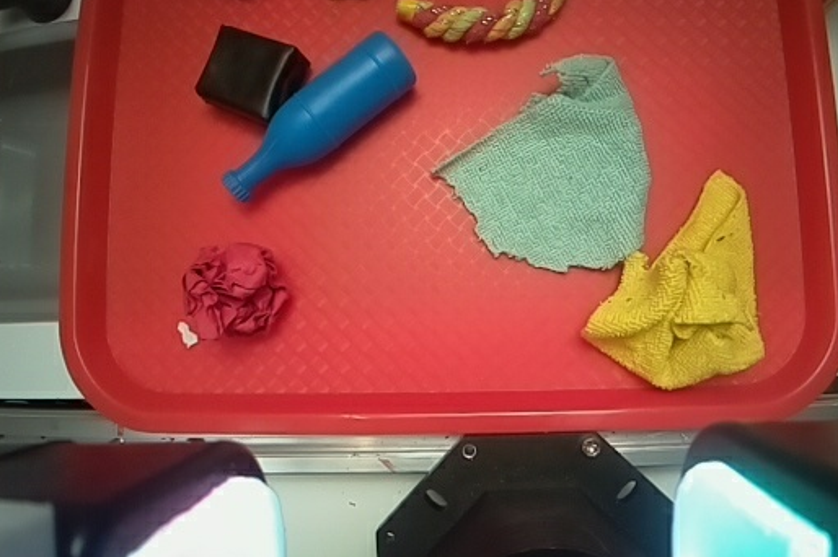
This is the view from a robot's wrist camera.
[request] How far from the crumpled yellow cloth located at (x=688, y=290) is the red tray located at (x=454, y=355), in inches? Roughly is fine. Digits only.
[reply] 5
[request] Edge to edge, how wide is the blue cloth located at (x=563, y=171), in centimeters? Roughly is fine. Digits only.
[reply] 10
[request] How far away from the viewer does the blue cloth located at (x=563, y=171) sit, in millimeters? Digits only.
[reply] 271
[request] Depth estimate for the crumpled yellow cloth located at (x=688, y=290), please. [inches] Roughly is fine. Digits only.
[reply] 10
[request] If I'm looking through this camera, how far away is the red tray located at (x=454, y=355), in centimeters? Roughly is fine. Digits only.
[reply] 28
